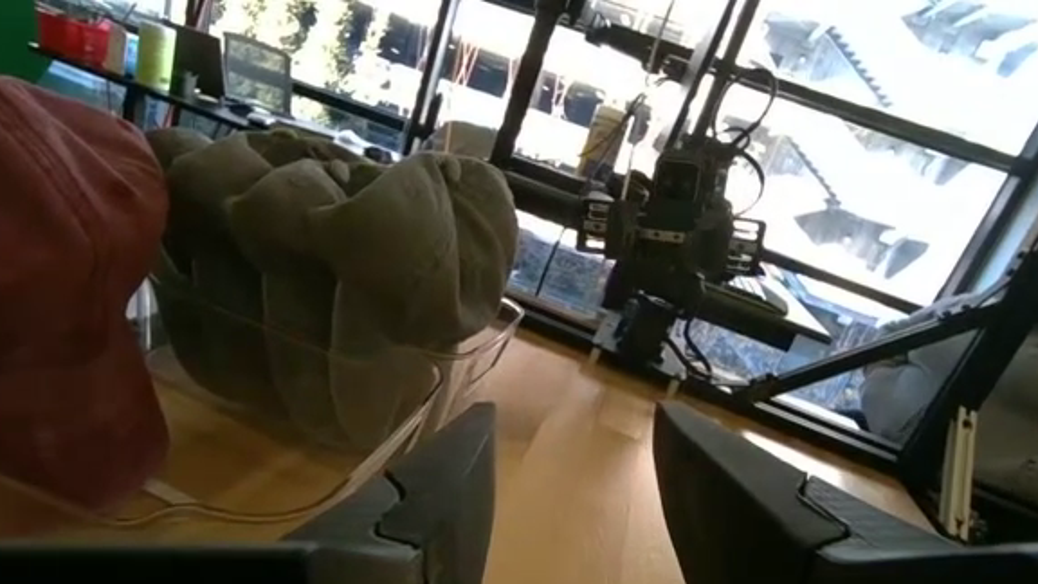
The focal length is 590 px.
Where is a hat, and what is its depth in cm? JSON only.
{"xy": [54, 182], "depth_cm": 25.7}
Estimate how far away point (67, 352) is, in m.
0.27
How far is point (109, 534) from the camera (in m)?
0.29
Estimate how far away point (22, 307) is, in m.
0.24
